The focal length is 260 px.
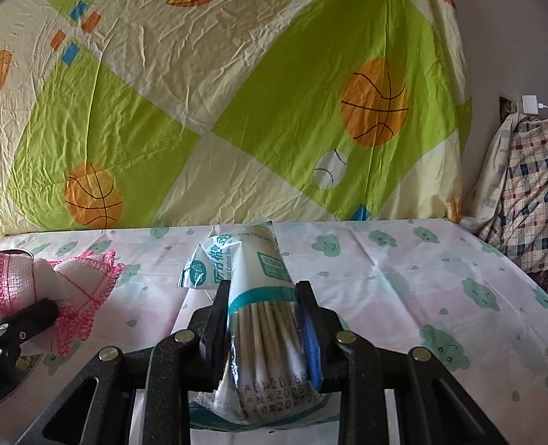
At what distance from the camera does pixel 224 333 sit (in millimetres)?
85

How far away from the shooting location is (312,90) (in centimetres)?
37.9

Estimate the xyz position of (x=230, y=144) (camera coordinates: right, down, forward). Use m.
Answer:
(-0.071, -0.130, 0.407)

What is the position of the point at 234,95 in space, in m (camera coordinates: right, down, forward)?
(-0.061, -0.200, 0.362)

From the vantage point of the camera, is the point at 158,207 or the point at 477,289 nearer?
the point at 477,289

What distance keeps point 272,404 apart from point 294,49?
17.03 inches

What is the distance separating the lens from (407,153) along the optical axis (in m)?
0.42

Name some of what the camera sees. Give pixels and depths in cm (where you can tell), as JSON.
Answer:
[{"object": "cloth", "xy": [78, 284], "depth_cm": 13.7}, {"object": "checked bag", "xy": [541, 186]}]

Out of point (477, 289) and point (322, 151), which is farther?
point (322, 151)

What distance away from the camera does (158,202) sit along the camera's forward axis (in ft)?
1.44

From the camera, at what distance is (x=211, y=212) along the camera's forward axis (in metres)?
0.46

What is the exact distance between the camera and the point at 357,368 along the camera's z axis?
0.06 m

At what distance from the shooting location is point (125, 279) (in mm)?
300

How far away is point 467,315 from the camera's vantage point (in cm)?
20.6

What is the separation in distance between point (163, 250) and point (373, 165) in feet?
1.27

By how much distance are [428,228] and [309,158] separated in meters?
0.26

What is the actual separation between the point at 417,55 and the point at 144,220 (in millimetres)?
614

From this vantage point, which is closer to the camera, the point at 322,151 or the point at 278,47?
the point at 278,47
